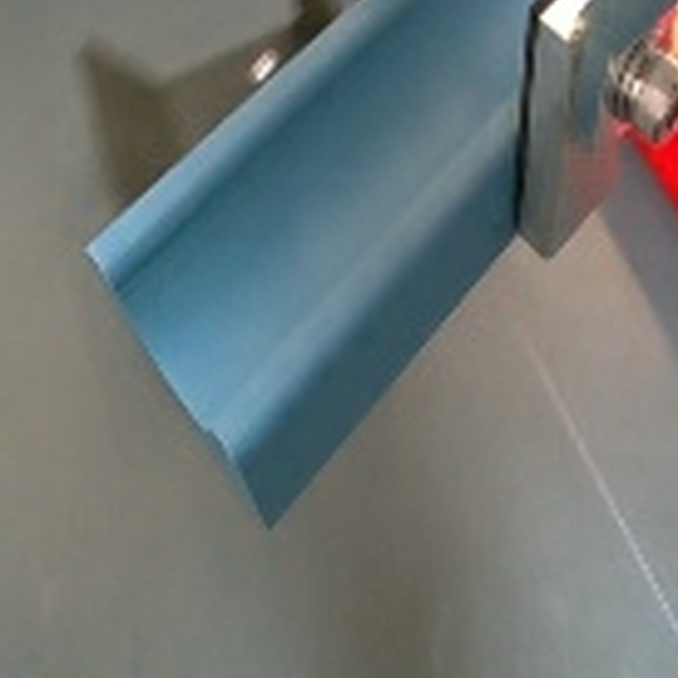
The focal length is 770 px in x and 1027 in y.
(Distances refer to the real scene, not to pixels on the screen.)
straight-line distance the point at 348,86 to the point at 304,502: 17.2cm
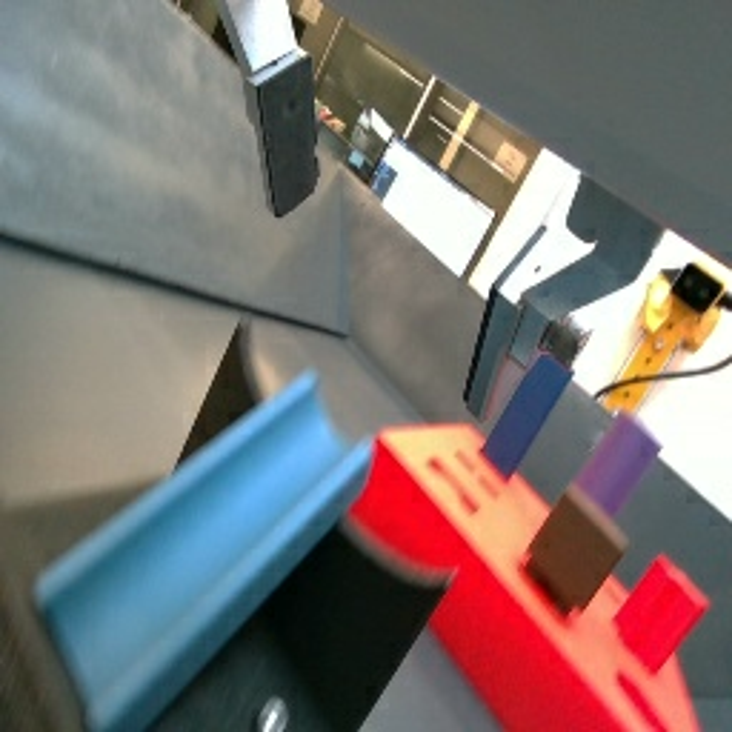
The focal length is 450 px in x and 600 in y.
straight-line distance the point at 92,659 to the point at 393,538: 19.3cm
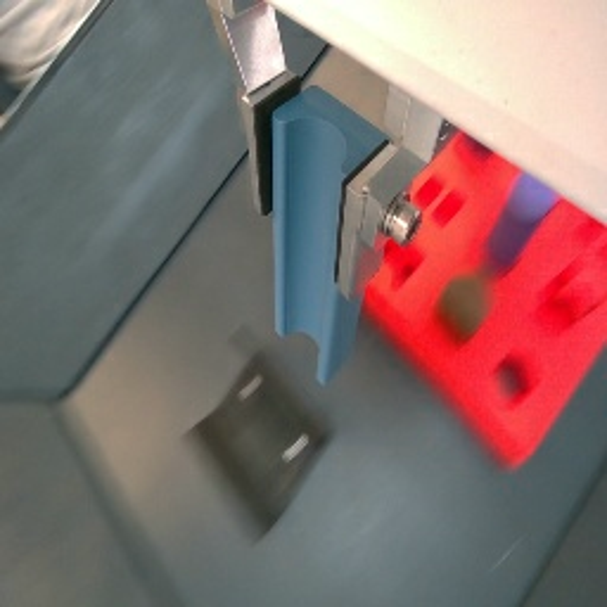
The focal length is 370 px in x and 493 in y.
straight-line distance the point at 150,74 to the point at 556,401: 52.8cm
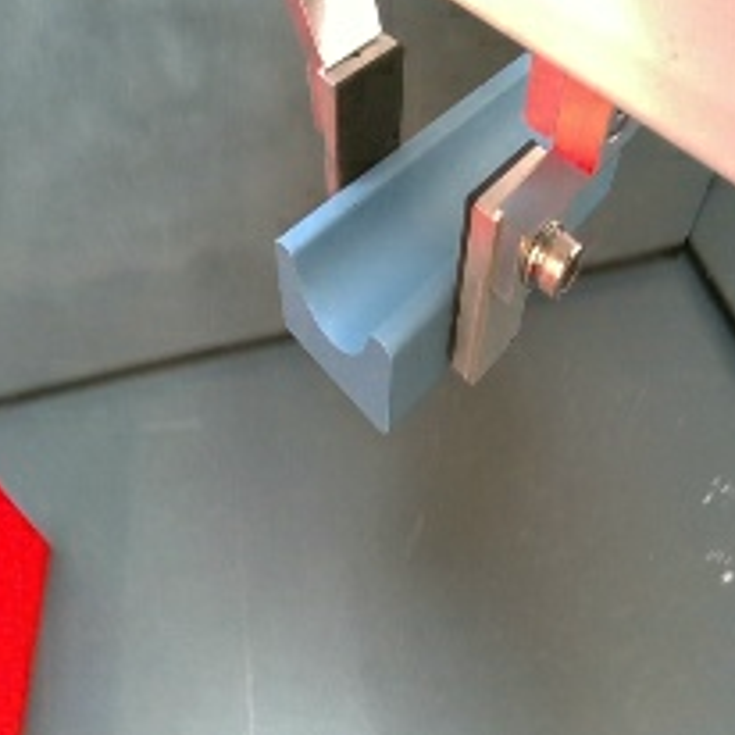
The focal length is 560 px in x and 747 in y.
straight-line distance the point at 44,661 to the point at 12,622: 1.9cm
